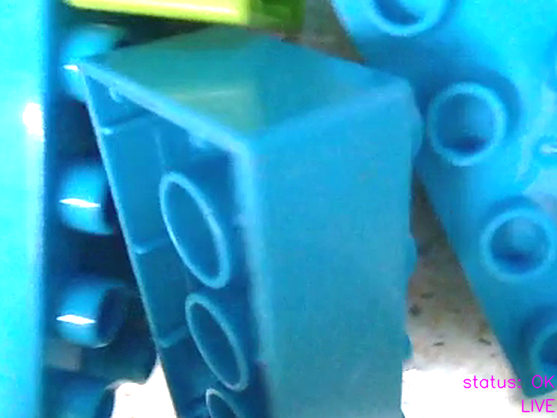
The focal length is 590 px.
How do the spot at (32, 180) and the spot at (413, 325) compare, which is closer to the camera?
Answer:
The spot at (32, 180) is in front.
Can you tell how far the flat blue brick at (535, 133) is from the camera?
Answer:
About 2.7 in from the camera.
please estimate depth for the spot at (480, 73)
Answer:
2.7 in, roughly.
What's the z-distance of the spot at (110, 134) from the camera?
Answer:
2.6 in from the camera.
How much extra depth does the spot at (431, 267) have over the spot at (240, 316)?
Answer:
1.3 in farther.
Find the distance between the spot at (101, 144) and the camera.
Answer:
Around 2.7 in.
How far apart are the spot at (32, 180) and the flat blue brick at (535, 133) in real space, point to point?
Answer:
They're about 2.3 in apart.
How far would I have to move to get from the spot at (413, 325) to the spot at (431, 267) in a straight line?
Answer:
The distance is about 0.4 in.
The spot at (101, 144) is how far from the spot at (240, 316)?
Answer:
About 1.0 in, straight-line.
